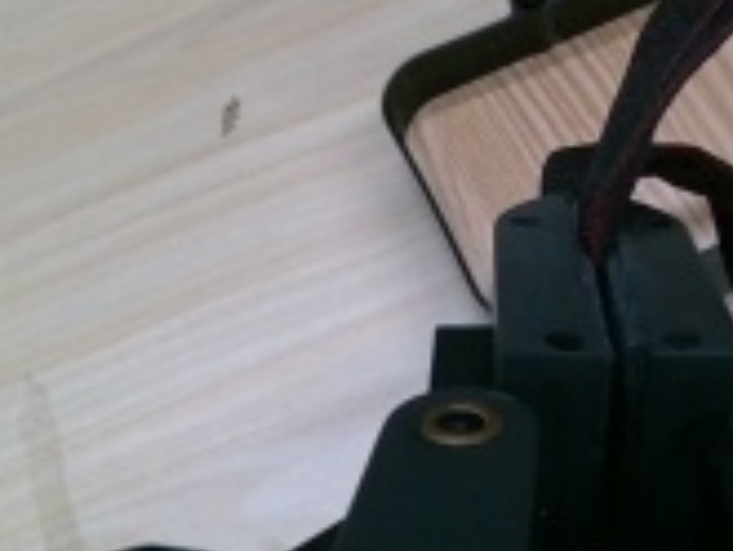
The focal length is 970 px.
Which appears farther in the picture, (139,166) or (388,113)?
(139,166)

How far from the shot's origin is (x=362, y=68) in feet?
1.069

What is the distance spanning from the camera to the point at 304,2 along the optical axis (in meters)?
0.348

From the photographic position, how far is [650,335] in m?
0.083

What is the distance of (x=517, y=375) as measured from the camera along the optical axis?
8.4cm

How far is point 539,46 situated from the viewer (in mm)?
293

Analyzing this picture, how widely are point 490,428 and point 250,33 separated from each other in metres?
0.293

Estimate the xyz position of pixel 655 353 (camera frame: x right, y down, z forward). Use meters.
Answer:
(0.025, 0.007, 0.081)

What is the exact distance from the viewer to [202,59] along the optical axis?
0.347 m

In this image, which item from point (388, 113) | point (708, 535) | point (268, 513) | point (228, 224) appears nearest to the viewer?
point (708, 535)

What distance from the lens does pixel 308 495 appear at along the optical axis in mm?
257

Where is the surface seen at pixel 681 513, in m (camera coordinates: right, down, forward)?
(0.028, 0.021, 0.082)

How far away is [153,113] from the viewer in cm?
34.0

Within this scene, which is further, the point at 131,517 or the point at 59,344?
the point at 59,344

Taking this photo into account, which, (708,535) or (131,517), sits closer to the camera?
(708,535)

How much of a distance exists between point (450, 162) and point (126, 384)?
113 millimetres

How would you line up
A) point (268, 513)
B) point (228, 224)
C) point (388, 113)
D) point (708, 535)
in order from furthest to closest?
1. point (228, 224)
2. point (388, 113)
3. point (268, 513)
4. point (708, 535)

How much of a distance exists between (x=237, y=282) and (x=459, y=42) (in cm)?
9.7

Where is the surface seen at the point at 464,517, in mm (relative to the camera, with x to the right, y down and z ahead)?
(7, 17, 66)

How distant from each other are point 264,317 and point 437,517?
0.225 meters

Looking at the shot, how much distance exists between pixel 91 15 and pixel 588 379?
329 millimetres

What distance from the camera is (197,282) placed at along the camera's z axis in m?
0.300

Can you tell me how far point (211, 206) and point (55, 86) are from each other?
0.285ft
